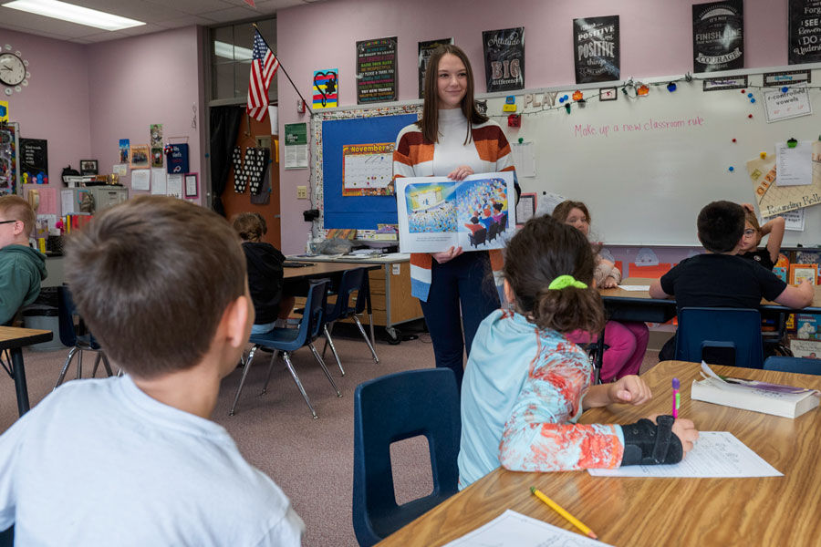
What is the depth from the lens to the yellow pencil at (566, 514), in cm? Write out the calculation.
Edge pixels: (530, 488), (596, 539)
Actual span parallel to the image plane ≈ 11.5 cm
Apparent span = √((596 − 530)² + (539 − 488)²) = 83 px
Focal length ≈ 690 px
Distance = focal length × actual span / apparent span = 690 × 11.5 / 83 = 95.6 cm
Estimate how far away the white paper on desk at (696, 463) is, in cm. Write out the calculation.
Edge pixels: (588, 470), (773, 467)
Actual span parallel to the image plane ≈ 30.3 cm
Apparent span = √((773 − 588)² + (470 − 467)²) = 185 px
Distance = focal length × actual span / apparent span = 690 × 30.3 / 185 = 113.0 cm
